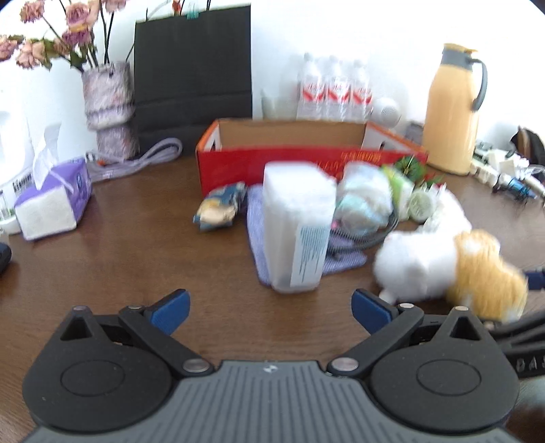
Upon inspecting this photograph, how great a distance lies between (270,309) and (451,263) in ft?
0.471

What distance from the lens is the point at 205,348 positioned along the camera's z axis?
15.4 cm

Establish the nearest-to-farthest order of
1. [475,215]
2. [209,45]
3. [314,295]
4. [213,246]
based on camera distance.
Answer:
[314,295]
[213,246]
[475,215]
[209,45]

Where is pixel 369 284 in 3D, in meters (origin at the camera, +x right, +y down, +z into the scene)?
(0.084, 0.048, 0.205)

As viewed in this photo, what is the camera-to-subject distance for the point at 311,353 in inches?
6.02

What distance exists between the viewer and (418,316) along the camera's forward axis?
8.1 cm

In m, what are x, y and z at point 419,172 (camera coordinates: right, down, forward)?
(0.212, -0.079, 0.315)

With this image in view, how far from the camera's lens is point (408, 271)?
0.167 meters

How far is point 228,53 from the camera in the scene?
412 millimetres

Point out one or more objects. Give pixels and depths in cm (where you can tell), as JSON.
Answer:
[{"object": "open red cardboard box", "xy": [306, 154], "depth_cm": 30.5}, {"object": "upright white plastic canister", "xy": [296, 232], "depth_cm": 16.3}, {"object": "snack packet", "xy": [219, 210], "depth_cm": 26.5}, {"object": "white-and-orange plush toy", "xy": [442, 266], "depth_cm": 15.8}, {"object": "purple cloth", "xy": [259, 217]}]

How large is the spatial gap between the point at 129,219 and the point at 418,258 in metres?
0.321

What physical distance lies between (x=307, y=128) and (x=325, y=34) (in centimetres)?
27.7

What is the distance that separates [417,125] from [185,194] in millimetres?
618

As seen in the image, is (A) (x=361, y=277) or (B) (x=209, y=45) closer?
(A) (x=361, y=277)

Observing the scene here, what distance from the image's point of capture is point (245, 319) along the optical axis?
177 mm

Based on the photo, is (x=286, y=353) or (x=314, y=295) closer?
(x=286, y=353)

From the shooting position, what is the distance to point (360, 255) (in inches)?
9.12

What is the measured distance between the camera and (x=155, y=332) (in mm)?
73
